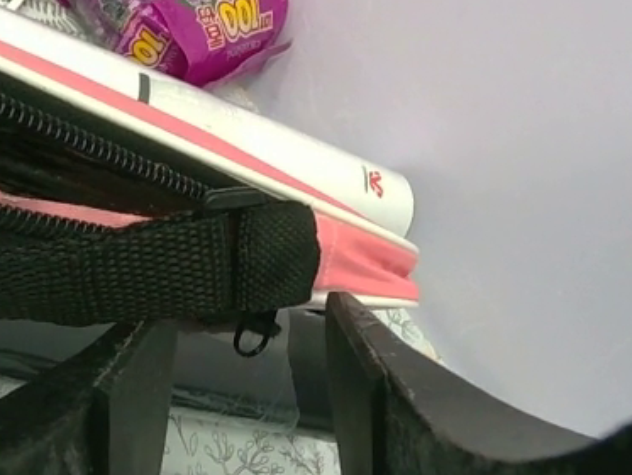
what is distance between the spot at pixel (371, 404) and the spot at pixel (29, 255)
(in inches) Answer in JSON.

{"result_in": 2.3}

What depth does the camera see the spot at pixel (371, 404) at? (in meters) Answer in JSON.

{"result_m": 0.089}

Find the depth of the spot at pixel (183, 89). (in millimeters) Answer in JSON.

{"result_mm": 357}

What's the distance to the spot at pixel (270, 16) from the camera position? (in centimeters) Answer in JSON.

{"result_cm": 46.1}

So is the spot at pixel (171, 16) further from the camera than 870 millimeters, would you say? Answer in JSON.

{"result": false}

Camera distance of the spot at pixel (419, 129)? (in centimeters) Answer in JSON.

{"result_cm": 47.2}

